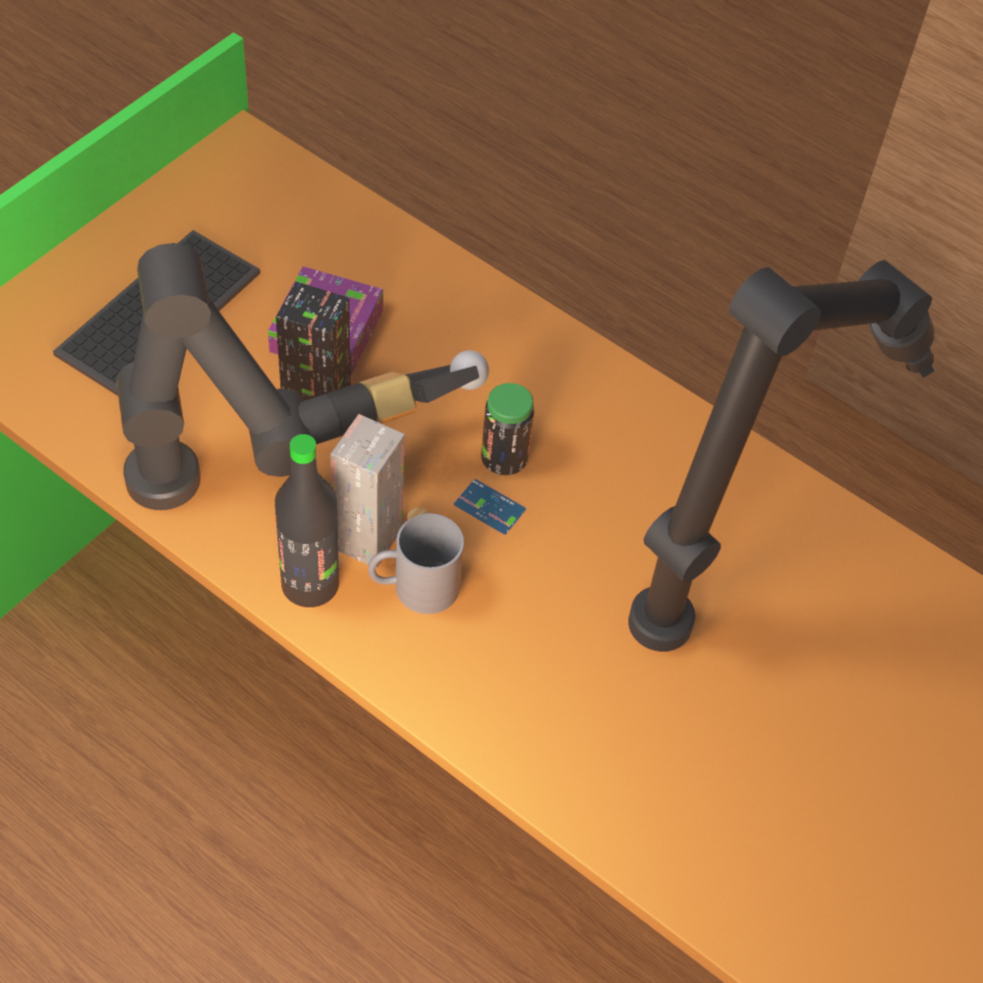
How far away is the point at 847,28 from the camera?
4.042 metres

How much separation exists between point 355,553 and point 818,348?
142.2 cm

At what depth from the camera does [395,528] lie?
221.9 centimetres

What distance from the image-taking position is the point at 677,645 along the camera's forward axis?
2158 mm

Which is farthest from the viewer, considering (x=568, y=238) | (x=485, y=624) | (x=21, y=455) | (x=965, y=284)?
(x=568, y=238)

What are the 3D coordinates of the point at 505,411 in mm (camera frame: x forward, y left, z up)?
(2212, -19, 106)

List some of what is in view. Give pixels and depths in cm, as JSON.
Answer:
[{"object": "box", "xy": [314, 341], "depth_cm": 219.9}, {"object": "card", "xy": [490, 506], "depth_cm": 228.2}]

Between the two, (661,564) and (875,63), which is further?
(875,63)

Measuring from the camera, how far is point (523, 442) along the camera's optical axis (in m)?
2.259

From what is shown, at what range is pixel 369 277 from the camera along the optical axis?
251.1 cm

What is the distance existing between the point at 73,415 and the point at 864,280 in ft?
3.605

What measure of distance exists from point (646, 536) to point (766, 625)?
0.272 meters

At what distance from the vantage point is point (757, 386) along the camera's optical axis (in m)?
1.790

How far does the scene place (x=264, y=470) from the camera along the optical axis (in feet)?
6.960

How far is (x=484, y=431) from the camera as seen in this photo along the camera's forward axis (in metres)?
2.268

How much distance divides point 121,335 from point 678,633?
0.903m

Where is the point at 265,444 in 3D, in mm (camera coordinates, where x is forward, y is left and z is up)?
(2084, 280, 58)
